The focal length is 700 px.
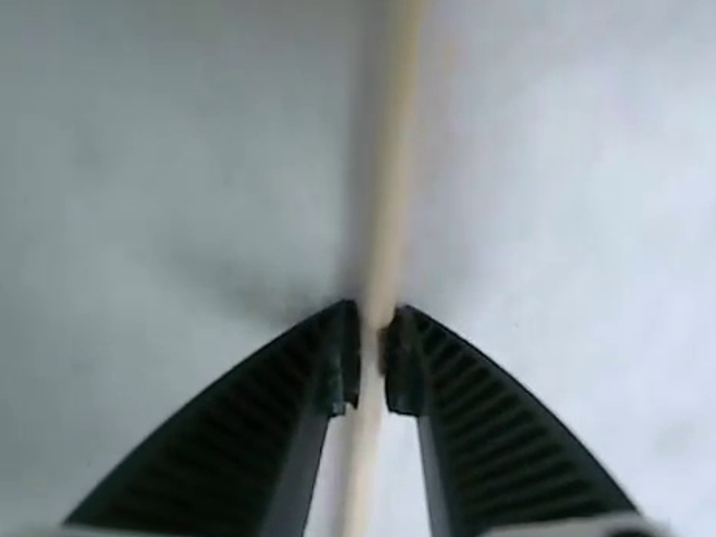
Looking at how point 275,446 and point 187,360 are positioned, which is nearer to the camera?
point 275,446

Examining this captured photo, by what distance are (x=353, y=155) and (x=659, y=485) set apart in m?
0.085

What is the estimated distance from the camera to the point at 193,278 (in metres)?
0.120

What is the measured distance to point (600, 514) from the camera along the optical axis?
83 millimetres

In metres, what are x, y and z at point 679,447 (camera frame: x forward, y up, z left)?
(0.126, -0.033, -0.059)

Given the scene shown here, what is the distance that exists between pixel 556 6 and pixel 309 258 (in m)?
0.054

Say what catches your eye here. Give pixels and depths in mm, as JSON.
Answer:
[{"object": "single chopstick", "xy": [395, 104], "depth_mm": 104}]

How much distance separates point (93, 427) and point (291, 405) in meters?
0.052

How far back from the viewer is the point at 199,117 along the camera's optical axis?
10.8 cm

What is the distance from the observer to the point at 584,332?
11.8 centimetres

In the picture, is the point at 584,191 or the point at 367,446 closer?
the point at 584,191

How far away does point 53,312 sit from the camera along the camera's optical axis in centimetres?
12.5

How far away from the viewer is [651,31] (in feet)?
0.315

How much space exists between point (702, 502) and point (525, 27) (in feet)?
0.313

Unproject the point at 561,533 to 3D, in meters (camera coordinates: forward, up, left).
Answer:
(0.078, -0.030, -0.023)

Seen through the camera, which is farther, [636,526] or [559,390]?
[559,390]

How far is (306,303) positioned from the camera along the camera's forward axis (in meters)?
0.120

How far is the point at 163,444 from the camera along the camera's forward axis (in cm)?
9.7
